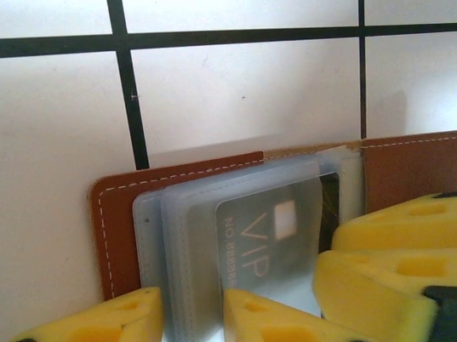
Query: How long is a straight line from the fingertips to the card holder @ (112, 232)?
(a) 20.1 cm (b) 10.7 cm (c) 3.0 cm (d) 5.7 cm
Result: c
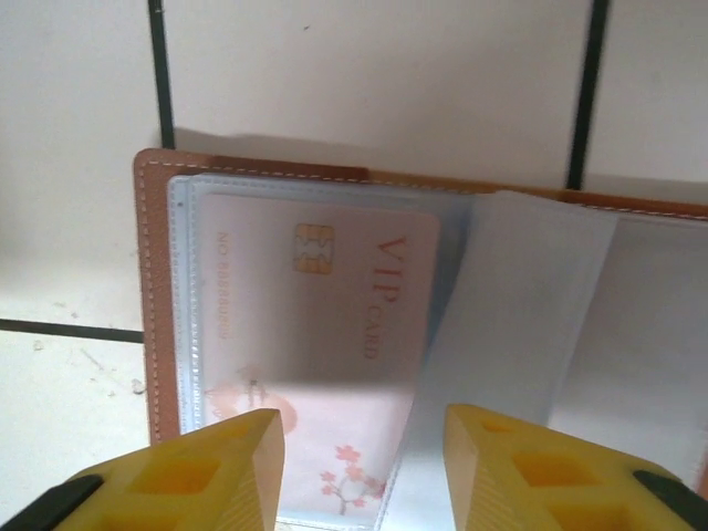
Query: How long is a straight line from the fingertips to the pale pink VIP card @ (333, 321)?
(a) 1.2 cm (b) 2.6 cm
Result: b
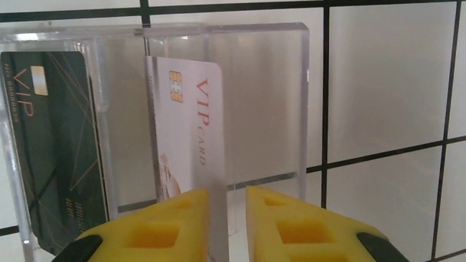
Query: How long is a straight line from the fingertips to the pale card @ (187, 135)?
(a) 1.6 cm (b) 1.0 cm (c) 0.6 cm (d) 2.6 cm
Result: d
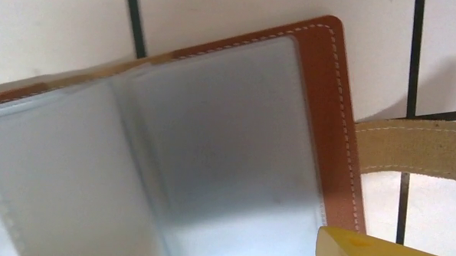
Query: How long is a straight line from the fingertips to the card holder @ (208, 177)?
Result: 2.2 cm.
